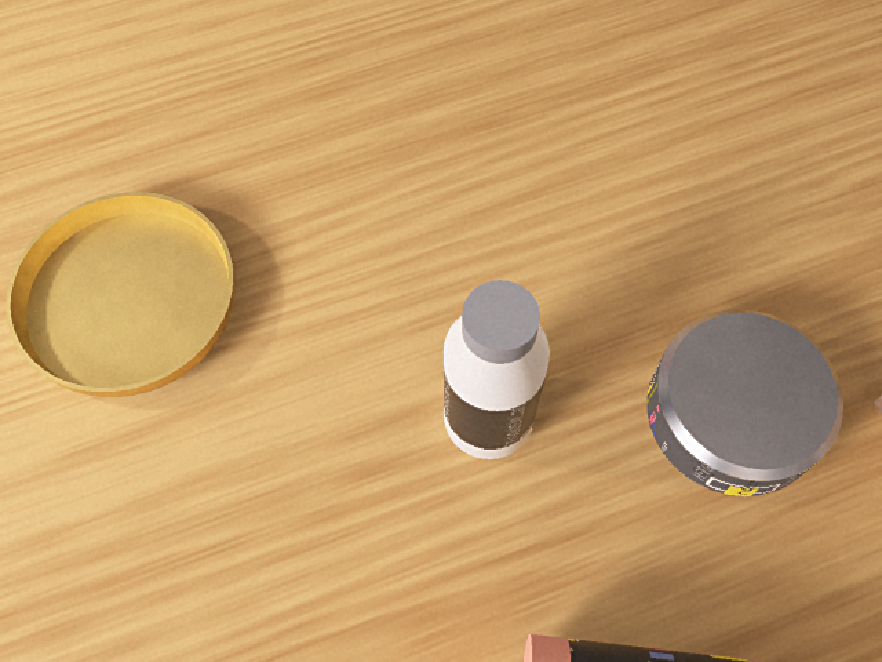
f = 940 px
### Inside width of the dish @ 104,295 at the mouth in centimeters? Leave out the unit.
11

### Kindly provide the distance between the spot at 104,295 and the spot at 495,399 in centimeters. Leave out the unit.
23

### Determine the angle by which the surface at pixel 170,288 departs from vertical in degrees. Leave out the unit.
90

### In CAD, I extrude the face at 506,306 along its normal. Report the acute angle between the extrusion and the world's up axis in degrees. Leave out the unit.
0

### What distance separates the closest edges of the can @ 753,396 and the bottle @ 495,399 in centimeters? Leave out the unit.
5

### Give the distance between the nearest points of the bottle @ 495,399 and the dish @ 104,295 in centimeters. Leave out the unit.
12

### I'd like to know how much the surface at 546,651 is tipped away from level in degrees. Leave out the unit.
49

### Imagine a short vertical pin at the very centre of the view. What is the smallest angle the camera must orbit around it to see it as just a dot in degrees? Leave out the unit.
25

